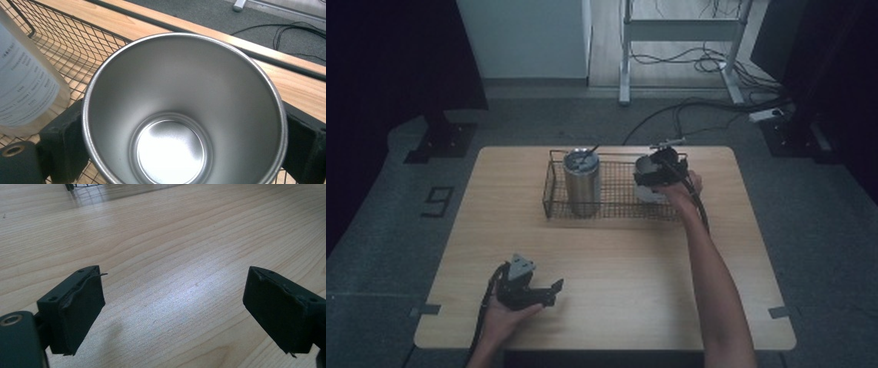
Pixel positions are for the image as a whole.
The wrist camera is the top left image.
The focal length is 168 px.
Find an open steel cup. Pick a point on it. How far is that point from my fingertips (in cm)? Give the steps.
Where the fingertips would meet: pixel (175, 101), depth ≈ 11.2 cm
Open steel cup: pixel (184, 111), depth ≈ 11.1 cm
Ahead = object depth − fingertip depth = 11.1 − 11.2 = -0.1 cm
Right of the fingertips ≈ 0.6 cm
Down from the fingertips ≈ 0.7 cm
Distance = √(ahead² + right² + down²) = √((-0.1)² + 0.6² + 0.7²) = 0.9 cm
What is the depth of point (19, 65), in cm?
13.2
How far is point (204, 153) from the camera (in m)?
0.104
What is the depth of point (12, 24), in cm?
13.0
